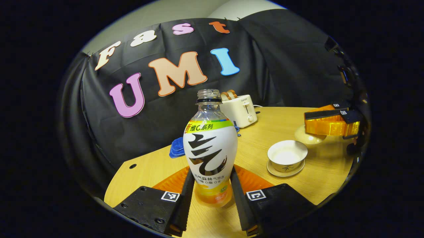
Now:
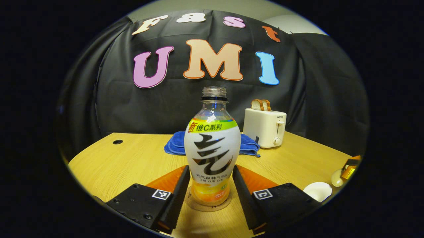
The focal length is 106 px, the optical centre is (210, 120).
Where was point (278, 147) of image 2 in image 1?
[256, 123]
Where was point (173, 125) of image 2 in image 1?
[168, 137]
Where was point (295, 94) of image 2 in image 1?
[259, 74]
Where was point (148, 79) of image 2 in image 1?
[131, 108]
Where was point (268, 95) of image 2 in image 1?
[234, 84]
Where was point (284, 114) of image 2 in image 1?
[247, 96]
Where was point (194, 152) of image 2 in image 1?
moved
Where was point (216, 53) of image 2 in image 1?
[177, 65]
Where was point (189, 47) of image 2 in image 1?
[153, 69]
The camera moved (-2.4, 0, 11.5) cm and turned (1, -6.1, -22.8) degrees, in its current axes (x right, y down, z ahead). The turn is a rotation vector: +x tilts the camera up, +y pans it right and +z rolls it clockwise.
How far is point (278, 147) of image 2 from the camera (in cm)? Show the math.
In image 1: (256, 123)
Lens distortion: too large to triangulate
Depth ≈ 37.5 cm
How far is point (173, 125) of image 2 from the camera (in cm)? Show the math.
In image 1: (168, 137)
Lens distortion: small
Without the rotation = (168, 137) rotated by (-1, 6.1, 22.8) degrees = (177, 123)
Disparity in x = 177 - 173 = 4 px, too small to triangulate
Depth ≈ 57.0 cm
